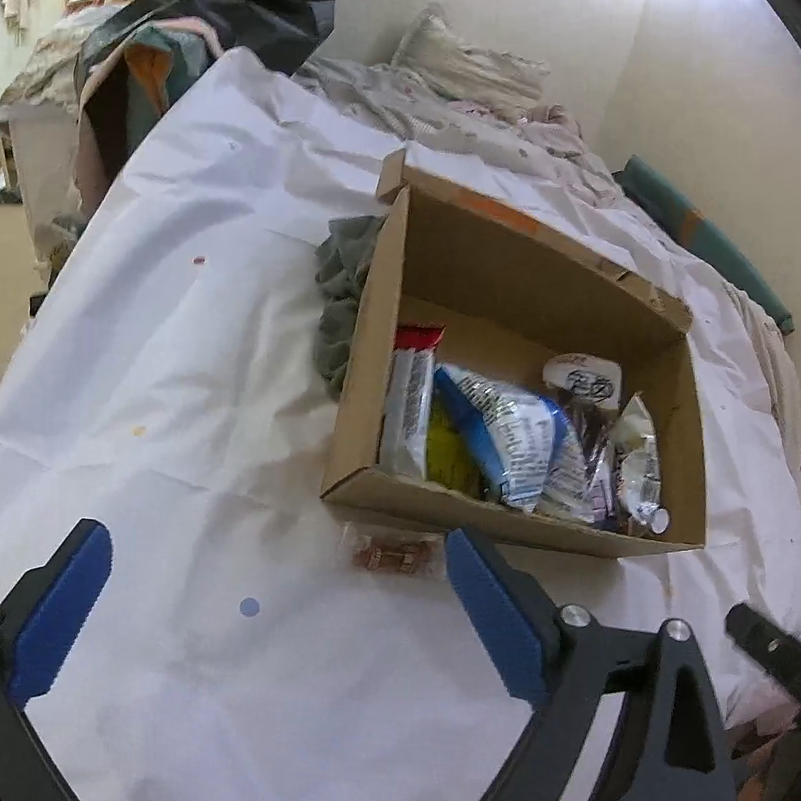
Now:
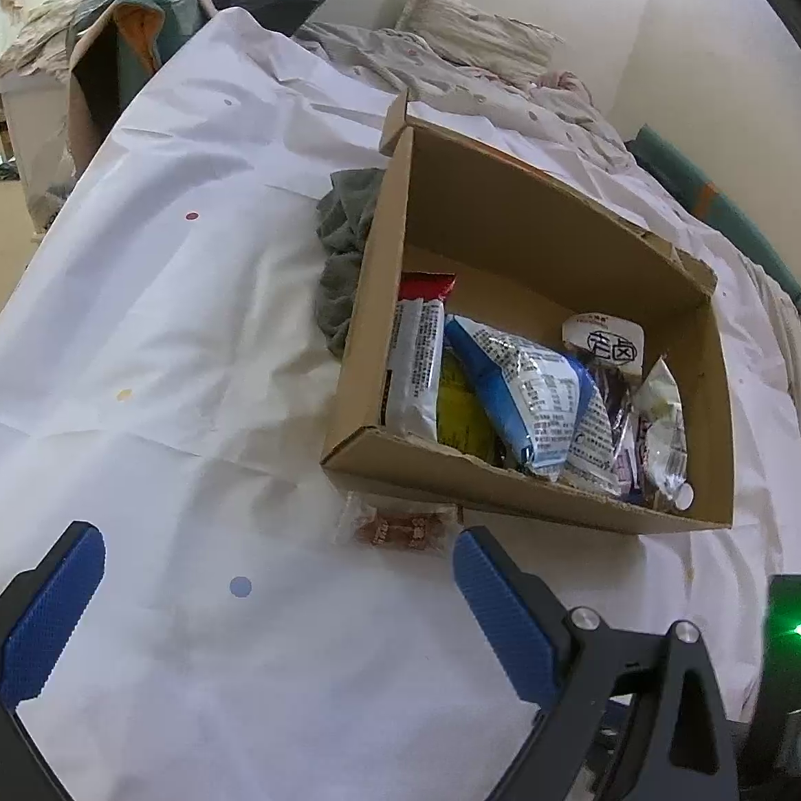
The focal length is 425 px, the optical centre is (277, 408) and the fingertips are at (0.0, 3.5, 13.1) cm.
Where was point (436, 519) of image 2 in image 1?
[425, 546]
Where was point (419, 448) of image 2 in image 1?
[408, 485]
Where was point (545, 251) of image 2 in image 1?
[529, 299]
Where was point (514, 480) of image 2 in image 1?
[493, 512]
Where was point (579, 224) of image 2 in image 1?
[561, 272]
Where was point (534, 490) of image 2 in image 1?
[512, 520]
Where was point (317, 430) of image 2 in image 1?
[317, 467]
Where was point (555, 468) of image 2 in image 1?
[531, 500]
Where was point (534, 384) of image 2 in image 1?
[512, 427]
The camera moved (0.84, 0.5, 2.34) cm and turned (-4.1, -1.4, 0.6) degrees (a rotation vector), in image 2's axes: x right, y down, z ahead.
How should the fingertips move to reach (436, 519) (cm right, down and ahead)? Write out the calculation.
Match in image 1: (425, 546)
Lens distortion: too large to triangulate
Estimated depth ≈ 21.8 cm
Right of the camera ≈ 8.8 cm
Down from the camera ≈ 6.2 cm
From the fingertips = (right, down, depth) − fingertips = (8.8, 6.2, 21.8) − (0.0, 3.5, 13.1) = (8.8, 2.7, 8.7) cm
Between the fingers? no
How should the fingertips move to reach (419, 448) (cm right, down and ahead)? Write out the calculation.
Match in image 1: (408, 485)
Lens distortion: small
Without the rotation = (408, 485) rotated by (4.1, 1.4, -0.6) degrees = (419, 453)
Disparity in y = 453 − 448 = 5 px, too small to triangulate
Estimated depth ≈ 14.7 cm
Right of the camera ≈ 5.1 cm
Down from the camera ≈ 1.5 cm
From the fingertips = (right, down, depth) − fingertips = (5.1, 1.5, 14.7) − (0.0, 3.5, 13.1) = (5.1, -2.0, 1.6) cm
Between the fingers? no
